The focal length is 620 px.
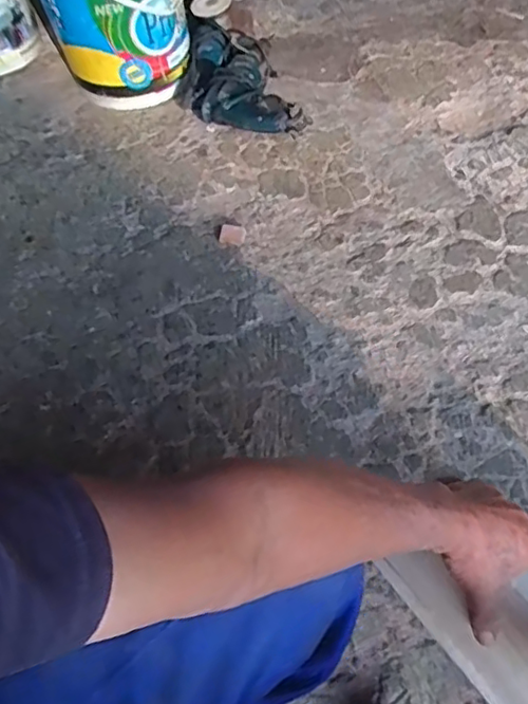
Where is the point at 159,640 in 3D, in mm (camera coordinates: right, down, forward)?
(-73, 204, 445)

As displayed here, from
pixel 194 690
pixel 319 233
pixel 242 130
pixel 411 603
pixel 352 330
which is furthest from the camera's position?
pixel 242 130

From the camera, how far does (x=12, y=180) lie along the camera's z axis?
4.140 feet

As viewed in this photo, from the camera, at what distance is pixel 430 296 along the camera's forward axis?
1.00 m

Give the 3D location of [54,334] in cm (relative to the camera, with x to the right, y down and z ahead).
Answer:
(-33.9, -2.9, 102.8)

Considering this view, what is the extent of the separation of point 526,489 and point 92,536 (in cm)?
67.7

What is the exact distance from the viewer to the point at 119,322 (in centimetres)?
103.0

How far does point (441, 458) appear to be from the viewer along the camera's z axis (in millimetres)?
831

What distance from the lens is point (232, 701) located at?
45.5 centimetres

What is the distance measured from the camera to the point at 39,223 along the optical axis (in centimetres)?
117.8

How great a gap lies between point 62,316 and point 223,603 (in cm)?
79.7

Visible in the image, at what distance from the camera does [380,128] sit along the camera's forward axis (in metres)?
1.28

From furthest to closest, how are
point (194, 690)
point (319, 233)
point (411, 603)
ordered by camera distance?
1. point (319, 233)
2. point (411, 603)
3. point (194, 690)

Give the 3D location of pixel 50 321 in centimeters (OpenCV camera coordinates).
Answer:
(-35.1, -5.0, 104.4)

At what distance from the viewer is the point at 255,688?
1.524ft

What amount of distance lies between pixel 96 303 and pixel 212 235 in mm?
246

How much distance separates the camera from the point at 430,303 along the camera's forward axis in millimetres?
992

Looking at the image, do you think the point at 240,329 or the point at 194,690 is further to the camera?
the point at 240,329

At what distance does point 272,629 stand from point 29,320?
751 millimetres

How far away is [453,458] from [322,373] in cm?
22.8

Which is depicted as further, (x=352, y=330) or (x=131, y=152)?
(x=131, y=152)

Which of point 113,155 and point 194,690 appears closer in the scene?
point 194,690

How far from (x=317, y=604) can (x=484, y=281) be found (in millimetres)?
700
